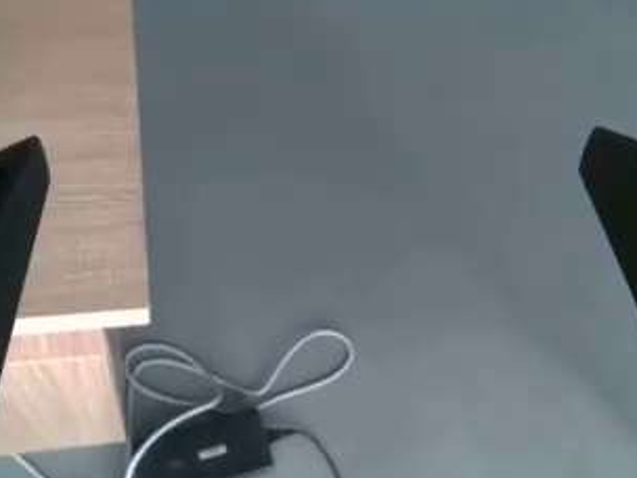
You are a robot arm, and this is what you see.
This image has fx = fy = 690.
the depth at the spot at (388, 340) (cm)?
121 cm.
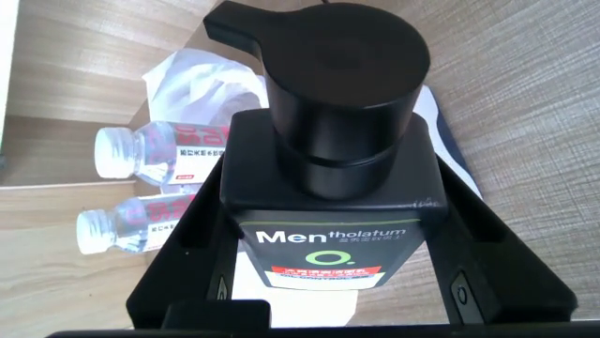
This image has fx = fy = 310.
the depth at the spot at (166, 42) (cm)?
46 cm.
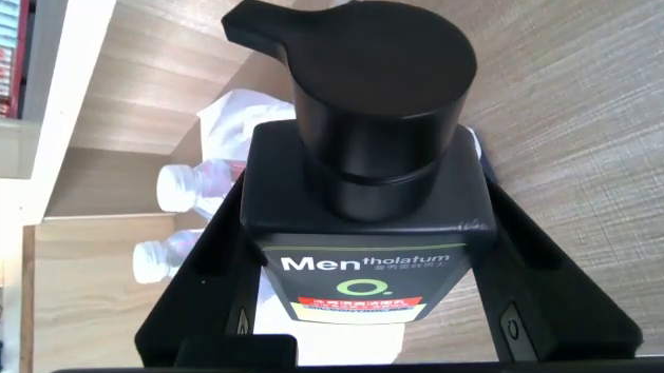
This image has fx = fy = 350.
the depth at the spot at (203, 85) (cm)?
54 cm.
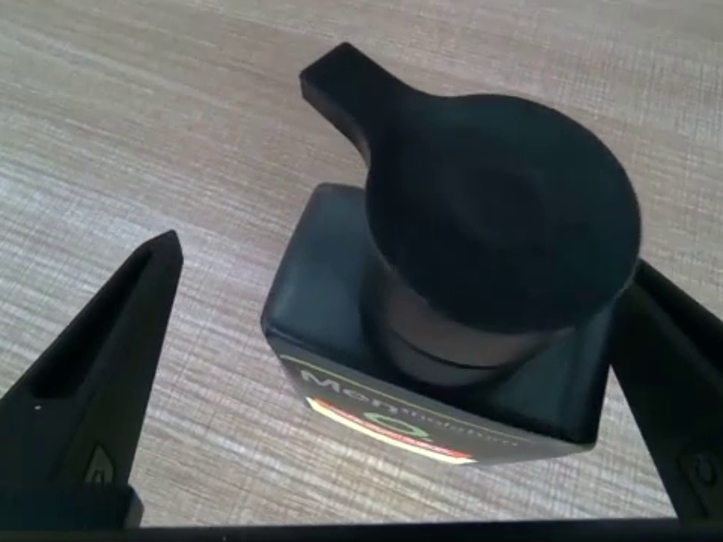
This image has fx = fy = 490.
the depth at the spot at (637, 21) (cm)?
25 cm.
